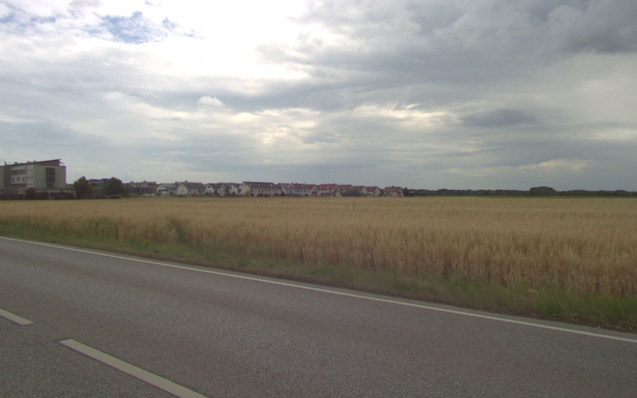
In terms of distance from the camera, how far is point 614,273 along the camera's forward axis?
6.85m

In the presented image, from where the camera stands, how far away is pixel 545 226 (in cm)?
1007

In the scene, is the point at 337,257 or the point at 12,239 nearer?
the point at 337,257

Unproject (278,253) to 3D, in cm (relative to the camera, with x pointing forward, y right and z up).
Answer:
(1059, -96, -126)

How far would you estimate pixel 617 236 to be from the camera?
8410 mm

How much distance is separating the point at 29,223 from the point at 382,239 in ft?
57.8

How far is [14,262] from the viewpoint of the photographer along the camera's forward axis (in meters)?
9.96

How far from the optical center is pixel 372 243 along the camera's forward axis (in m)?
9.63

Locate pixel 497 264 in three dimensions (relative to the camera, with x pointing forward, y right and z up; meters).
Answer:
(8.26, 3.18, -1.12)

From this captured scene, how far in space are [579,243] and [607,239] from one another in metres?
0.79

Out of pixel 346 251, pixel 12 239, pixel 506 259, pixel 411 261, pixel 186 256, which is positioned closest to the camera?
pixel 506 259

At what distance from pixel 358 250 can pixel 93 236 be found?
10.1 metres

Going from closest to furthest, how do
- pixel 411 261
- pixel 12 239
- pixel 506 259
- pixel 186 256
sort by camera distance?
1. pixel 506 259
2. pixel 411 261
3. pixel 186 256
4. pixel 12 239

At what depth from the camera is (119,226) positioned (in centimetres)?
1455

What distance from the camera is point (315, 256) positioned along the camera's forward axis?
9.85 m

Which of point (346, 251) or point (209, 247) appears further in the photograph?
point (209, 247)

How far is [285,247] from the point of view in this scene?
1028cm

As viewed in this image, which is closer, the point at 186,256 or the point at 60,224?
the point at 186,256

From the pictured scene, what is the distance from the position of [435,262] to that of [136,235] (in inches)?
388

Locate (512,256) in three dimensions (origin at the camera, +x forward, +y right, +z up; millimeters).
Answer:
(8038, 3352, -959)

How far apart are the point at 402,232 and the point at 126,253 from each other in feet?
23.8

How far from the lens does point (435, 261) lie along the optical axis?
27.0 ft

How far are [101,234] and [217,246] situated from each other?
5737 mm
